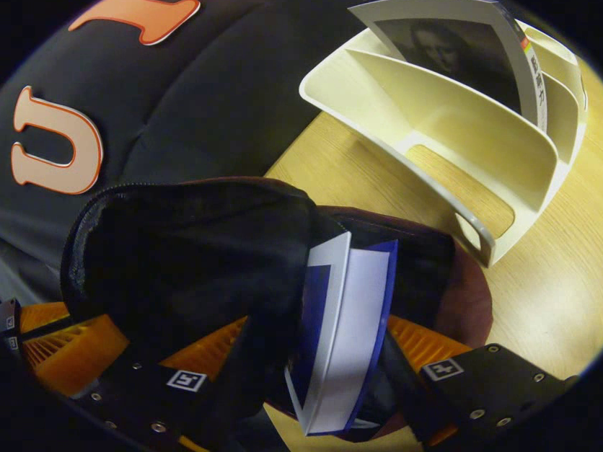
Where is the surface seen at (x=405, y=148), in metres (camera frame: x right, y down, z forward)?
(0.151, -0.125, 0.295)

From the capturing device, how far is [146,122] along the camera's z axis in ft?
0.98

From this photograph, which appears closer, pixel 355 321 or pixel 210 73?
pixel 355 321

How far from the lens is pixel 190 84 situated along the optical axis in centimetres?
28.0

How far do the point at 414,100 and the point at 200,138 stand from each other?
0.36 m

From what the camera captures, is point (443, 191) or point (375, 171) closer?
point (443, 191)

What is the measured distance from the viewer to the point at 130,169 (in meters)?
0.35

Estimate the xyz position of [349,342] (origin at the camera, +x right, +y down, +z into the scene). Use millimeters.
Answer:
(23, 64, 99)

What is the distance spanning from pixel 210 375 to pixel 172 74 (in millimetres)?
422

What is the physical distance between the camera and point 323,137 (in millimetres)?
427

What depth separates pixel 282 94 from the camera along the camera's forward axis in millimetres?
368

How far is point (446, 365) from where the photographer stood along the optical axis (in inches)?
2.45

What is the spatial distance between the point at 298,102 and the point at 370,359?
46.7 centimetres

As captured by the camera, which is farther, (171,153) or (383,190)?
(171,153)

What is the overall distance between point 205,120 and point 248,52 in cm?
15.8

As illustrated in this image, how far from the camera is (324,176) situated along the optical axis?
39.0 centimetres

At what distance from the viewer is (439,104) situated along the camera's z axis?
0.17 metres
